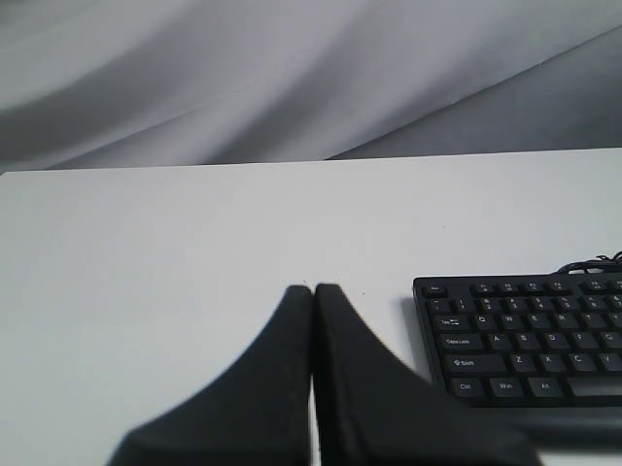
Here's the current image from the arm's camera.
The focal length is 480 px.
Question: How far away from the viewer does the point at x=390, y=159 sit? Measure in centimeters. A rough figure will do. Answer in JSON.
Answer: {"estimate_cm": 63}

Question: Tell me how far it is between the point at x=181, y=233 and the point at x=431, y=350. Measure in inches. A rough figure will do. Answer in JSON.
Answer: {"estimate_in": 11}

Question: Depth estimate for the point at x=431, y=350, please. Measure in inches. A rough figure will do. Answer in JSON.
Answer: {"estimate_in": 14}

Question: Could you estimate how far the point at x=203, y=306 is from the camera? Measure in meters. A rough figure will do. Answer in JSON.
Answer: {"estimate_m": 0.40}

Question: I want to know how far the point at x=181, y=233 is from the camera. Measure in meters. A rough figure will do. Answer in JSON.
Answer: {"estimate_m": 0.49}

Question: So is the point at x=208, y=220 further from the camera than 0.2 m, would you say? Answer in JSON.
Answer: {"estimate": true}

